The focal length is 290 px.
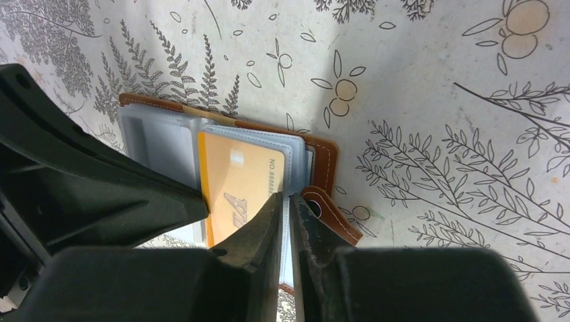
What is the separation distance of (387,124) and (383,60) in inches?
0.99

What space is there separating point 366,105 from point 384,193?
0.132ft

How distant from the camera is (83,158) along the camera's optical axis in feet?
0.462

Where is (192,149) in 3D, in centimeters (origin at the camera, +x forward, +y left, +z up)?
(17.1, 5.6, 0.8)

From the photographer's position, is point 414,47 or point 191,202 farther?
point 191,202

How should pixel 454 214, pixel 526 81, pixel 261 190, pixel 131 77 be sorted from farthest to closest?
pixel 131 77
pixel 261 190
pixel 454 214
pixel 526 81

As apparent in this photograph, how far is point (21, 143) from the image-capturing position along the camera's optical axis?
0.119 m

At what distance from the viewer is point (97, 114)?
237 millimetres

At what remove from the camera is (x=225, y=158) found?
0.524 ft

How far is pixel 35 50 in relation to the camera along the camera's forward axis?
256 millimetres

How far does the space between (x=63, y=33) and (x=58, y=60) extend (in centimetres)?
3.1

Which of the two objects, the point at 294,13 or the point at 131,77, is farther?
the point at 131,77

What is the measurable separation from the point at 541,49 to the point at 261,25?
0.104m

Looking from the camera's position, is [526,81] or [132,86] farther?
[132,86]

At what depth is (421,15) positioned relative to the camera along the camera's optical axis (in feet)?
0.327

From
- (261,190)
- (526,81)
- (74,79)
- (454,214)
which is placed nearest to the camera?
(526,81)

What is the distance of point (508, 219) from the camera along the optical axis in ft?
0.354

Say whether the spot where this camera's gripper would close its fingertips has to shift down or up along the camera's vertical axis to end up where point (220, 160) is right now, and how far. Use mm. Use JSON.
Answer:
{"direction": "up", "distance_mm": 20}

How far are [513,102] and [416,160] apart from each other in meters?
0.037

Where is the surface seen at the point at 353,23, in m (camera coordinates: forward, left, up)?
(0.112, -0.026, 0.054)

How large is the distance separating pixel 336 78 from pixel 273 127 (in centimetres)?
4.2

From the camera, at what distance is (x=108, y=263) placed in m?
0.032

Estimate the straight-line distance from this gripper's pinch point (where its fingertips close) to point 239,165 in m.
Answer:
0.032

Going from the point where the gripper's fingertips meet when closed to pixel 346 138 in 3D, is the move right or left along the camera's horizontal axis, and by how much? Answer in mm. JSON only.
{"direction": "right", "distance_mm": 27}

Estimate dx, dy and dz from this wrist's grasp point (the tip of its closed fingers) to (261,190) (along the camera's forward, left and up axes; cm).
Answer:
(0.8, 1.4, 0.4)

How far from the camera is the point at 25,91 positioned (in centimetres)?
13.6

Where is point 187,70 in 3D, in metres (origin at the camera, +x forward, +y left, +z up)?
(0.167, 0.058, 0.054)
